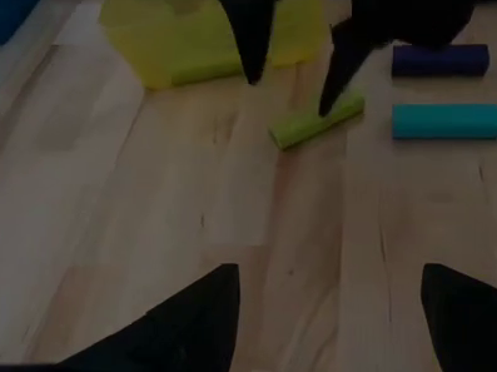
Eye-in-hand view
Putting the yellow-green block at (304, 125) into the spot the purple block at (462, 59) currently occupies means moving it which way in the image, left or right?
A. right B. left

A

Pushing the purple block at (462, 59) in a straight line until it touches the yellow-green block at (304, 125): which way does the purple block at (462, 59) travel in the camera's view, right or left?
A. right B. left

B

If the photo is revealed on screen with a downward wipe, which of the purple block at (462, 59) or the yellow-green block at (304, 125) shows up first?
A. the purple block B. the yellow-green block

A

